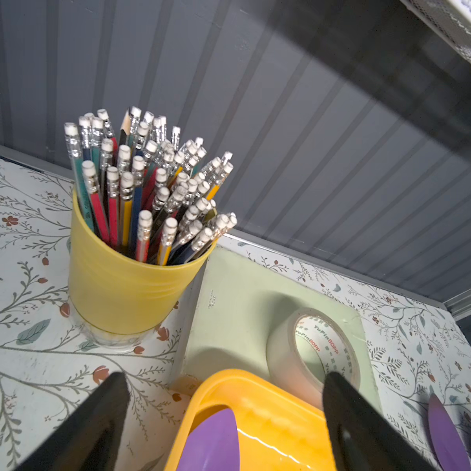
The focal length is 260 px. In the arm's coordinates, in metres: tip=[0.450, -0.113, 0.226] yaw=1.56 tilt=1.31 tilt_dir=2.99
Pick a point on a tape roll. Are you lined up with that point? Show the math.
Tape roll: pixel (309, 326)
Spot straight below the gripper: (111, 469)
Offset right in the image ≈ 0.194 m
Offset up in the image ≈ 0.134 m
Image right, in the arm's axes = (cos(yaw), sin(yaw)) = (cos(1.56), sin(1.56)) = (0.011, 1.000)
Image up, in the arm's axes = (-sin(yaw), cos(yaw)) = (-1.000, 0.011)
Move = offset right · image right + offset up · image up = 0.194 · (0.011, 1.000) + 0.134 · (-1.000, 0.011) = (-0.132, 0.195) m
New position = tip + move = (0.450, -0.113) + (-0.132, 0.195) = (0.318, 0.082) m
Length of the move = √((-0.132)² + 0.195²) = 0.235 m
Lined up (within 0.02 m)? 0.235 ≥ 0.02, so no
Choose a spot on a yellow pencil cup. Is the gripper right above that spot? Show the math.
Yellow pencil cup: pixel (126, 293)
Spot straight below the gripper: (111, 469)
Offset right in the image ≈ -0.036 m (as if seen from straight overhead; perspective puts the point's pixel right of the landing spot)
Offset up in the image ≈ 0.080 m
Image right, in the arm's axes = (cos(yaw), sin(yaw)) = (cos(1.56), sin(1.56)) = (0.011, 1.000)
Image up, in the arm's axes = (-sin(yaw), cos(yaw)) = (-1.000, 0.011)
Move = offset right · image right + offset up · image up = -0.036 · (0.011, 1.000) + 0.080 · (-1.000, 0.011) = (-0.080, -0.035) m
New position = tip + move = (0.450, -0.113) + (-0.080, -0.035) = (0.370, -0.148) m
Length of the move = √((-0.080)² + (-0.035)²) = 0.087 m
Lined up (within 0.02 m)? 0.087 ≥ 0.02, so no
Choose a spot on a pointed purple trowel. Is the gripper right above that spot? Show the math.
Pointed purple trowel: pixel (212, 445)
Spot straight below the gripper: (111, 469)
Offset right in the image ≈ 0.068 m
Offset up in the image ≈ 0.012 m
Image right, in the arm's axes = (cos(yaw), sin(yaw)) = (cos(1.56), sin(1.56)) = (0.011, 1.000)
Image up, in the arm's axes = (-sin(yaw), cos(yaw)) = (-1.000, 0.011)
Move = offset right · image right + offset up · image up = 0.068 · (0.011, 1.000) + 0.012 · (-1.000, 0.011) = (-0.011, 0.068) m
New position = tip + move = (0.450, -0.113) + (-0.011, 0.068) = (0.439, -0.045) m
Length of the move = √((-0.011)² + 0.068²) = 0.069 m
Lined up (within 0.02 m)? 0.069 ≥ 0.02, so no
